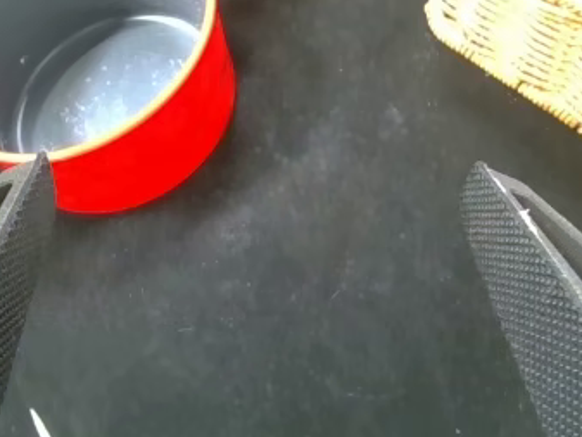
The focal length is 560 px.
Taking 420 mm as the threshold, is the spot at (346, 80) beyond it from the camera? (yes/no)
no

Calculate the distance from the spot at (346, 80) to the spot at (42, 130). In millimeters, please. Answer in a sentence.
Measured point to point, the spot at (346, 80) and the spot at (42, 130) are 174 mm apart.

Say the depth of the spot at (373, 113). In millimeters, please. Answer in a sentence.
Seen from the camera, the spot at (373, 113) lies at a depth of 289 mm.

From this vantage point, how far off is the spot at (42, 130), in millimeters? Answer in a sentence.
The depth of the spot at (42, 130) is 310 mm.

